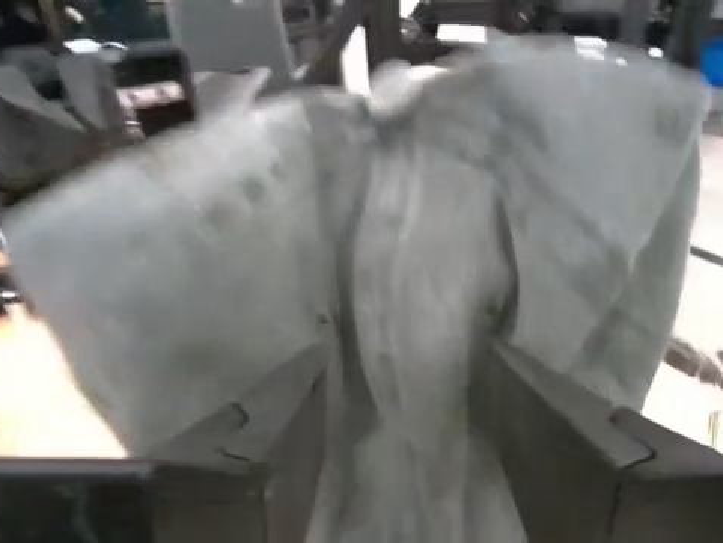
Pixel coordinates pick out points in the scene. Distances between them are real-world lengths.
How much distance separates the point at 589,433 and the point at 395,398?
51mm

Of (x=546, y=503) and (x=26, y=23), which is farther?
(x=26, y=23)

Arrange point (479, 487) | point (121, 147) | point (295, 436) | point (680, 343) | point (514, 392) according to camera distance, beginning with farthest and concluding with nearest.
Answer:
point (680, 343) > point (121, 147) > point (479, 487) > point (514, 392) > point (295, 436)

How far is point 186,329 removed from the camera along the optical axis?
111mm

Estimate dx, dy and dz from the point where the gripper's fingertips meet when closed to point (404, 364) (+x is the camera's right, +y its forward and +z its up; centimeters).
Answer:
(-0.2, -0.1, 0.0)

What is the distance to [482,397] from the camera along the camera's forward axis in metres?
0.105

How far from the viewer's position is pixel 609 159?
112 millimetres

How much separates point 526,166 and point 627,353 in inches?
2.01

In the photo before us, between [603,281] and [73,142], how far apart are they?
0.286 m

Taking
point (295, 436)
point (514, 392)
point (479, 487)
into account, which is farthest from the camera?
point (479, 487)

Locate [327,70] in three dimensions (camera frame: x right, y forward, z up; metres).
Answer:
(-0.037, 0.530, 0.218)

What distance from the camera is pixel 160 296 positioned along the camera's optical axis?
0.358ft

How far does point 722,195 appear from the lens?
204.8 cm

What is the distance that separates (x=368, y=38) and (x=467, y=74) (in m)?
0.467

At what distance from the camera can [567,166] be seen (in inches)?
4.41

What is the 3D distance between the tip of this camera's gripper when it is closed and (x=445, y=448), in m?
0.021

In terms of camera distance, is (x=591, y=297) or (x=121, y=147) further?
(x=121, y=147)

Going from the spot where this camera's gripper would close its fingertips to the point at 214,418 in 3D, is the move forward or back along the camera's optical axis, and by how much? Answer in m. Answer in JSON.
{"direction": "back", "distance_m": 0.043}

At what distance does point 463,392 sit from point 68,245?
0.093 m

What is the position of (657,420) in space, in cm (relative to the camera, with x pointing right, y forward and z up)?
(18.4, 29.8, -9.2)

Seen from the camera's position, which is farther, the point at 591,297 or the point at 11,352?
the point at 11,352

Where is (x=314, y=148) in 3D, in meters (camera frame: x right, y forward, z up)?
(-0.012, 0.119, 0.030)

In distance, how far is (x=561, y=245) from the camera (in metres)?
0.112

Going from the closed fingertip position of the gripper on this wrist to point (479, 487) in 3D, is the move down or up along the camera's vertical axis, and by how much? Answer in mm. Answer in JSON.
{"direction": "down", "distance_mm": 29}

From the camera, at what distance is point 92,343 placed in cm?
11.0

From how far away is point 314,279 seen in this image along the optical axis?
4.58 inches

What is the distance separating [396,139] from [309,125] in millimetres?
22
